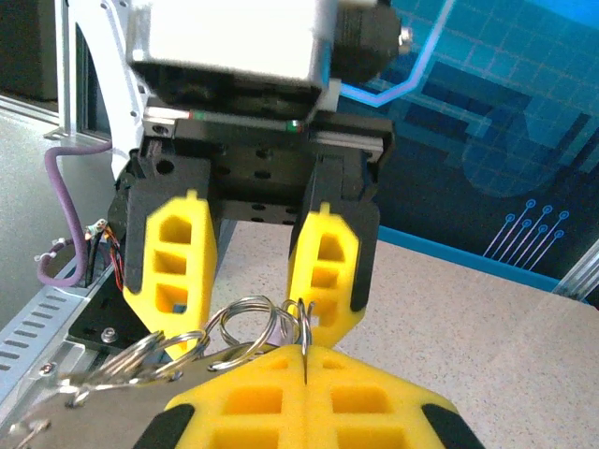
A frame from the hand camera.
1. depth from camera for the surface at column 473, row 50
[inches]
21.9in from the camera.
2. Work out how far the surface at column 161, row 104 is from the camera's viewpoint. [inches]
It's roughly 5.3in from the lens.
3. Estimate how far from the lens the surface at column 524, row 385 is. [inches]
Depth: 18.1in.
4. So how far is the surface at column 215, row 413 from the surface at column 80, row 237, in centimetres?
23.5cm
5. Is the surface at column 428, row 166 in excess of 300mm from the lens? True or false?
True.
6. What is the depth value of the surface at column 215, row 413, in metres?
0.062m from the camera.
